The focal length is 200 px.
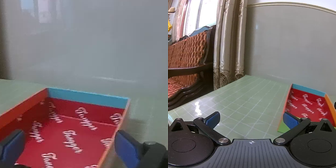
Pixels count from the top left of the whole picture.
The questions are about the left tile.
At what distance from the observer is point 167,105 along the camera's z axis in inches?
16.44

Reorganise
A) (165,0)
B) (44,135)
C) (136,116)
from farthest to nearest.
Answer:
(165,0)
(136,116)
(44,135)

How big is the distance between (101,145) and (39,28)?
42.0 cm

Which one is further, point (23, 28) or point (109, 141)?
point (23, 28)

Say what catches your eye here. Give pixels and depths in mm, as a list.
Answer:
- shallow red box (75, 140): 315 mm

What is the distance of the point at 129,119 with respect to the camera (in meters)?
0.379

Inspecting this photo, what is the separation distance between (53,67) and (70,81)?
7.0 cm

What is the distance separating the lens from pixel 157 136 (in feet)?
1.045

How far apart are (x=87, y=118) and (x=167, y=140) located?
151mm

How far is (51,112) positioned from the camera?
15.66 inches

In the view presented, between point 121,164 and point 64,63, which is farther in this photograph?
point 64,63

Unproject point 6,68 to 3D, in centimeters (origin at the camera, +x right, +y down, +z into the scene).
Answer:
(-27.7, -5.8, 68.9)

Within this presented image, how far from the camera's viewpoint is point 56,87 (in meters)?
0.612

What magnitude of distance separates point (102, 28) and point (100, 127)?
272 mm

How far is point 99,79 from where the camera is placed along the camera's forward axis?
1.824ft

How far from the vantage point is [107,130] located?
0.341 meters

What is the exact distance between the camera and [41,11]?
1.853ft

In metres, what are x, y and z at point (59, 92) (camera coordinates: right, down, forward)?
(-0.046, 0.017, 0.381)
